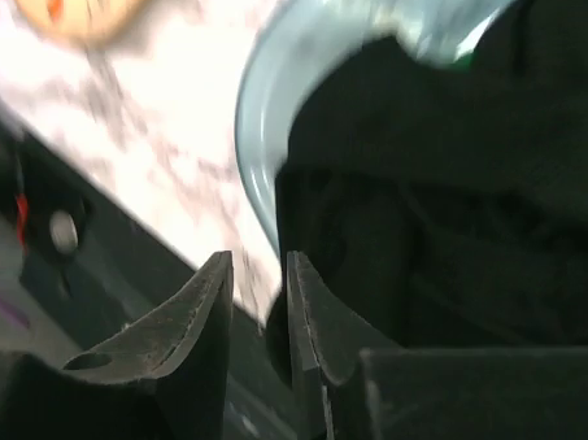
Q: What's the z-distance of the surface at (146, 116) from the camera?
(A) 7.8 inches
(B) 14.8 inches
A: B
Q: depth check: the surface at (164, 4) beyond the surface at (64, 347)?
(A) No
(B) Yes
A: A
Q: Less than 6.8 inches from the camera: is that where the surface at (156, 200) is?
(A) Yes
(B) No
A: B
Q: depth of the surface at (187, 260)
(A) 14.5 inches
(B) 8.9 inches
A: A
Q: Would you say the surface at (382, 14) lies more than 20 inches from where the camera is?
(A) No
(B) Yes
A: A
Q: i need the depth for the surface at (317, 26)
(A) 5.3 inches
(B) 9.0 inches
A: B
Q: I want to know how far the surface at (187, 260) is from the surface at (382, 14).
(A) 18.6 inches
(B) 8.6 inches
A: B
